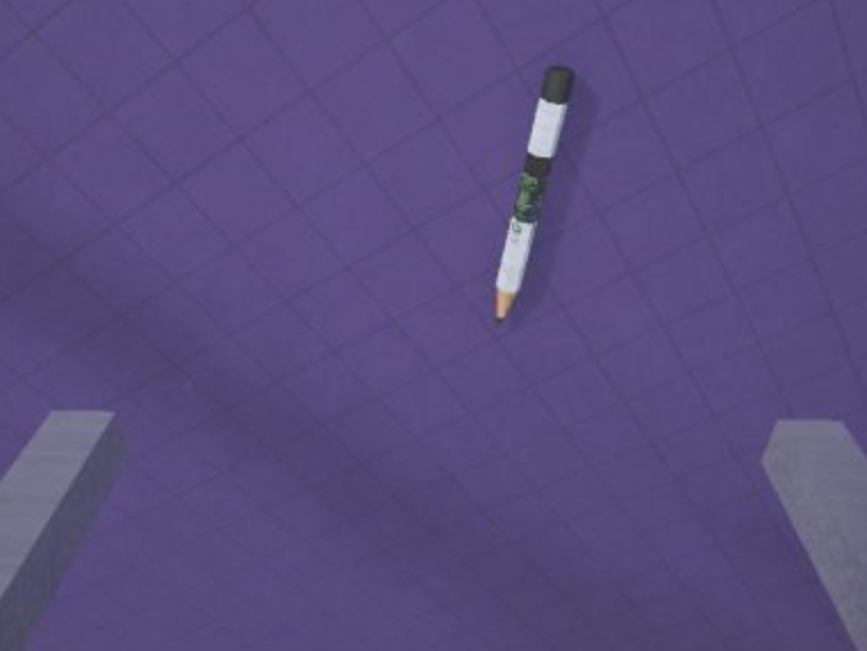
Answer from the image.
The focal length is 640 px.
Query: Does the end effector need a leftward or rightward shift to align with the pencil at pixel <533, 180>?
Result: Right!
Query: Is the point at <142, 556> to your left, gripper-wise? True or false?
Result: true
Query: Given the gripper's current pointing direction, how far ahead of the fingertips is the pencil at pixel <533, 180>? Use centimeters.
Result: The pencil at pixel <533, 180> is 10.5 cm ahead.
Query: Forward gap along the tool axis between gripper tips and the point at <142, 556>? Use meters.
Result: About 0.109 m along the axis.
